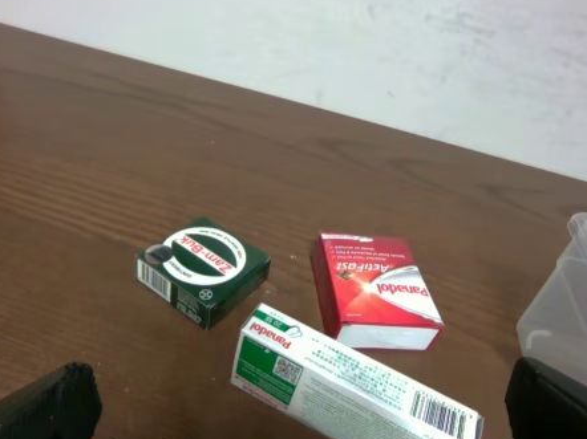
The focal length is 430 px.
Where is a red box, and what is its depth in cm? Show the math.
Pixel: (376, 303)
Opposite edges: (317, 289), (429, 294)
Span in the image = sqrt((429 - 317)**2 + (294 - 289)**2) = 112 px
Actual span ~ 7.7 cm
Distance from the camera = focal length * actual span / span in the image = 430 * 7.7 / 112 = 29.6 cm
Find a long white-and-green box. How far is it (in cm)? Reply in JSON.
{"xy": [393, 422], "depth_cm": 19.9}
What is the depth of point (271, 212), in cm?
38.5
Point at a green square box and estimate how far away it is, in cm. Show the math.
Pixel: (202, 268)
Opposite edges: (164, 238), (244, 298)
Span in the image = sqrt((244 - 164)**2 + (298 - 238)**2) = 100 px
Actual span ~ 6.7 cm
Distance from the camera = focal length * actual span / span in the image = 430 * 6.7 / 100 = 28.8 cm
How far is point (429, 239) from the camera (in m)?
0.402
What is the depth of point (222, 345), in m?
0.268
